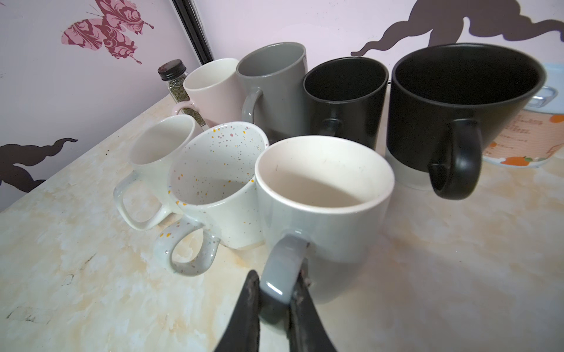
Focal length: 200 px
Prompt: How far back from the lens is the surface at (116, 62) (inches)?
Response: Around 18.9 inches.

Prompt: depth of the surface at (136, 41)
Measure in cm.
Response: Around 49.7 centimeters.

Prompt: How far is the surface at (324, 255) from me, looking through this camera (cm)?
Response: Around 10.3 centimeters.

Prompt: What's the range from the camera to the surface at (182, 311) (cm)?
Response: Around 18.6 centimeters.

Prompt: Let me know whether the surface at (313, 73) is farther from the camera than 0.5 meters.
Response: No.

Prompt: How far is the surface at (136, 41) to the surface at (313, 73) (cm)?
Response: Around 52.1 centimeters.

